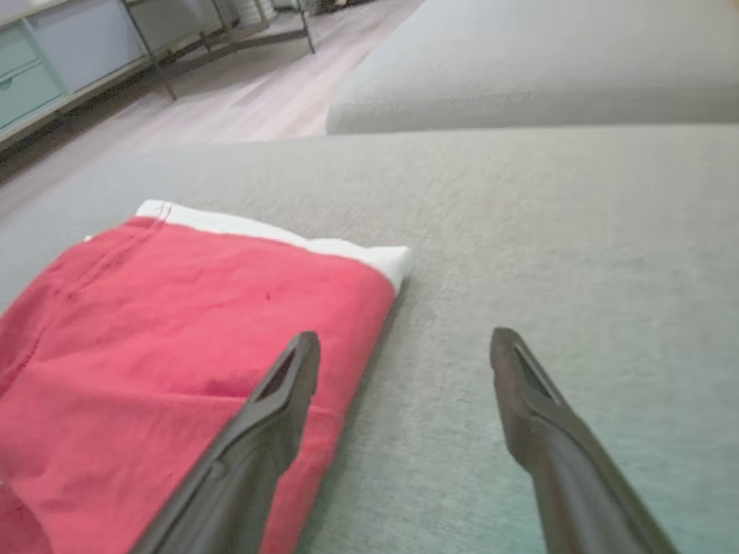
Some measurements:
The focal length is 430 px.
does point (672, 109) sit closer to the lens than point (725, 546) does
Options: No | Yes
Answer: No
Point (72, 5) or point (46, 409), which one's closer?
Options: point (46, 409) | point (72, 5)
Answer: point (46, 409)
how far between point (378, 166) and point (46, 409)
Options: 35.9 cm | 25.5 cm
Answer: 25.5 cm
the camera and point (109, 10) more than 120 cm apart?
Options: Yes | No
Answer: Yes
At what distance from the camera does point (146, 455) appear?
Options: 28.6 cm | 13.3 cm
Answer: 13.3 cm
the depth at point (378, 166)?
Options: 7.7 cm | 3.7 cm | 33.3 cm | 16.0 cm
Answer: 33.3 cm
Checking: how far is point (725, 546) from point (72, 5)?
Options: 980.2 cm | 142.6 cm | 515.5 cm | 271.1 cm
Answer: 271.1 cm
